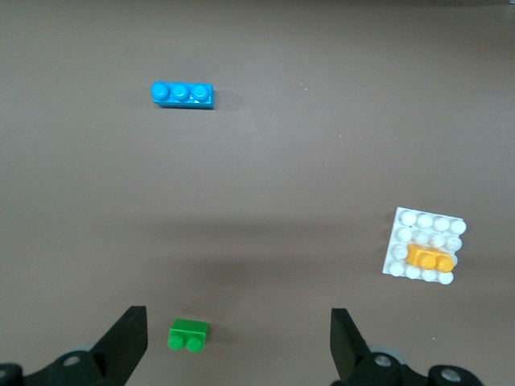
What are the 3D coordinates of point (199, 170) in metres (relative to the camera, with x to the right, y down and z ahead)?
(-0.106, -0.047, 0.553)

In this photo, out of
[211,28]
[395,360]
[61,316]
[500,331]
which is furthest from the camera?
[500,331]

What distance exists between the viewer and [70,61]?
52.4 centimetres

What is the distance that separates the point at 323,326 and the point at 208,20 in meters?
0.593

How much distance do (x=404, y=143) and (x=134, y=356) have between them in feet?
1.823

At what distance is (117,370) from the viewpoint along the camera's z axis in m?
0.119

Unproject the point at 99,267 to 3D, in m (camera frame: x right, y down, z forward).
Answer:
(-0.295, 0.130, 0.568)

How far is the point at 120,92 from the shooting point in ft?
1.747

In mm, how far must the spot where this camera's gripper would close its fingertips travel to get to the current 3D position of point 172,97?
423

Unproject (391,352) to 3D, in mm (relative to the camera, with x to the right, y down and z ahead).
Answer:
(259, 308, 610)

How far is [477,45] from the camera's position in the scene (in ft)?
1.786

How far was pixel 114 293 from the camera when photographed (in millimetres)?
575

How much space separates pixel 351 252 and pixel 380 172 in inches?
6.21

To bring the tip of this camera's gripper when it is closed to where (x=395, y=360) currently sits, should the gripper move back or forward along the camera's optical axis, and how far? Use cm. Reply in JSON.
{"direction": "back", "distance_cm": 6.1}

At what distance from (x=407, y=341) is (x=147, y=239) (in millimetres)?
538

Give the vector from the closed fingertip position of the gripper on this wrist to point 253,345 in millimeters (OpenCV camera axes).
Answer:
(-1, 225, 433)

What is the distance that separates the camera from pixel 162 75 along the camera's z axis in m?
0.532

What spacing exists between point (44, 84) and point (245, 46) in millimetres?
349

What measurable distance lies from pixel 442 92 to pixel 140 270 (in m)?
0.632

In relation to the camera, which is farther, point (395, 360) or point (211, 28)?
point (211, 28)

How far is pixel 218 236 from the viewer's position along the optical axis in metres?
0.569

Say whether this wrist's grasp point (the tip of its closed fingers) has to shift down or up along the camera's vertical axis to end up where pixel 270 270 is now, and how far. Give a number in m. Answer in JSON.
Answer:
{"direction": "down", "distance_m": 0.076}

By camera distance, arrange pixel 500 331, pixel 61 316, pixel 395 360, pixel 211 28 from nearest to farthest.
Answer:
pixel 395 360
pixel 211 28
pixel 61 316
pixel 500 331

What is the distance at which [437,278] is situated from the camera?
58.2 cm

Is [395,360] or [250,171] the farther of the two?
[250,171]

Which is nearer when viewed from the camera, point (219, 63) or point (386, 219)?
point (219, 63)

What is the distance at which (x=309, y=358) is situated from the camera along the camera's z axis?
606 mm
